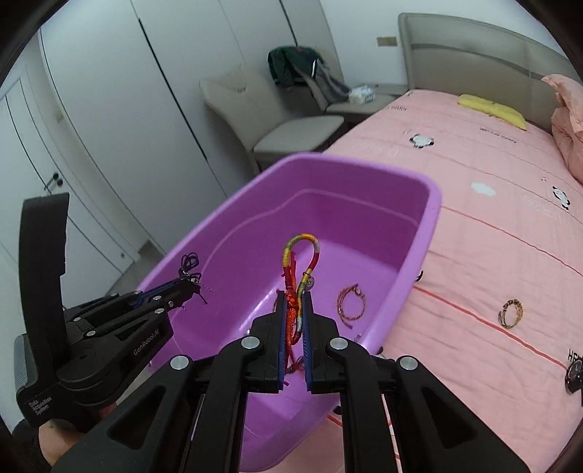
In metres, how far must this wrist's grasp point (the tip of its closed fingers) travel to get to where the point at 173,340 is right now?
0.216

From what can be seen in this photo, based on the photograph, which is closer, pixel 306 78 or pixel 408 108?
pixel 408 108

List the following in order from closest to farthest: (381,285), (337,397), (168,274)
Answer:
(337,397) → (168,274) → (381,285)

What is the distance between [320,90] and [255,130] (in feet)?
1.735

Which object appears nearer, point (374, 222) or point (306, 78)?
point (374, 222)

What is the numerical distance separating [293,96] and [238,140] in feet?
1.832

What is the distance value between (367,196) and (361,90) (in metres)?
1.151

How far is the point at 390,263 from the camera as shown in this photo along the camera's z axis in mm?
359

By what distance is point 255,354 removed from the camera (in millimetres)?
75

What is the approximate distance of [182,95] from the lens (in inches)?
33.21

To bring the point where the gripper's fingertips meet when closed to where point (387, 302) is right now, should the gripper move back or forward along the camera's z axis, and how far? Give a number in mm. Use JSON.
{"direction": "forward", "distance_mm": 21}

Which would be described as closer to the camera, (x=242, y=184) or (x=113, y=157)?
(x=113, y=157)

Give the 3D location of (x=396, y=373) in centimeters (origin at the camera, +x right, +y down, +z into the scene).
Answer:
(3.6, 4.4, 6.4)

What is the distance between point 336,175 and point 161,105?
105.1cm

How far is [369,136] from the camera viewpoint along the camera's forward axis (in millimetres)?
728

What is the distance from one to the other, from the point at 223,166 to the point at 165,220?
1.522ft

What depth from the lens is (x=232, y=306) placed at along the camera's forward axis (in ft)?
1.163

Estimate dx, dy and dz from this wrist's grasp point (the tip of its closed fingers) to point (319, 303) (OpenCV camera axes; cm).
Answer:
(4.3, 5.5, 23.7)

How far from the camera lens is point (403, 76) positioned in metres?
1.222

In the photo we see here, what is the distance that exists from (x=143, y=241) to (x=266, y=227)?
1635mm

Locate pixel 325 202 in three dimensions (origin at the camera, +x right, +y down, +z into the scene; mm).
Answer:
(56, -79, 379)

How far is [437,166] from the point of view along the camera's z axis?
52.7 cm

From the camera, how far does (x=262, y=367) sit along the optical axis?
0.070m

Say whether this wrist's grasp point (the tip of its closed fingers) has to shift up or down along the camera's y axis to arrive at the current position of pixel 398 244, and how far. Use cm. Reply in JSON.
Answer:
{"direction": "up", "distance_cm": 4.3}

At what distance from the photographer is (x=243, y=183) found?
4.512 ft

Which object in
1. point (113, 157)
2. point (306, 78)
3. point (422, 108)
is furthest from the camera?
point (306, 78)

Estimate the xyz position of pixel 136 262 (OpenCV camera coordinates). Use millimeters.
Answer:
(-1281, 118, 1504)
